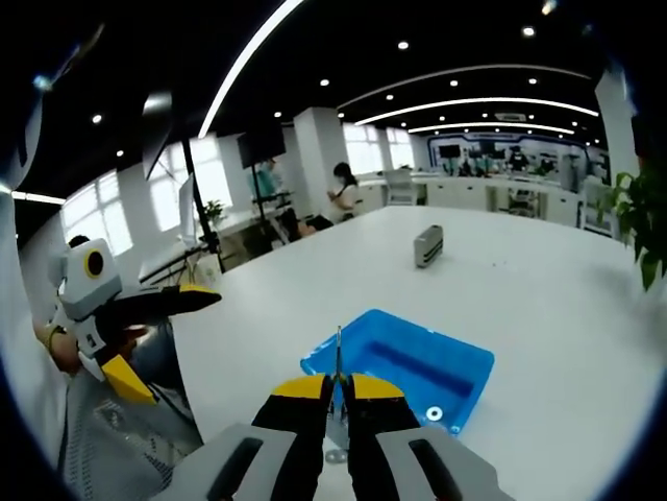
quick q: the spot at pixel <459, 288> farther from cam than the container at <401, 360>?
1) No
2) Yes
2
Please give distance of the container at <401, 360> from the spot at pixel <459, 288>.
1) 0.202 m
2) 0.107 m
1
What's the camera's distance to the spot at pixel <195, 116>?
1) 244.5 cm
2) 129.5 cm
1
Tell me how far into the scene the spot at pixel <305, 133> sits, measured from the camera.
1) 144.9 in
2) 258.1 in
1
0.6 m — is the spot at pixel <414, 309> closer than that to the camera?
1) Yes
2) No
1
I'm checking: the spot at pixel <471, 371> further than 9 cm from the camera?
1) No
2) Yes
2
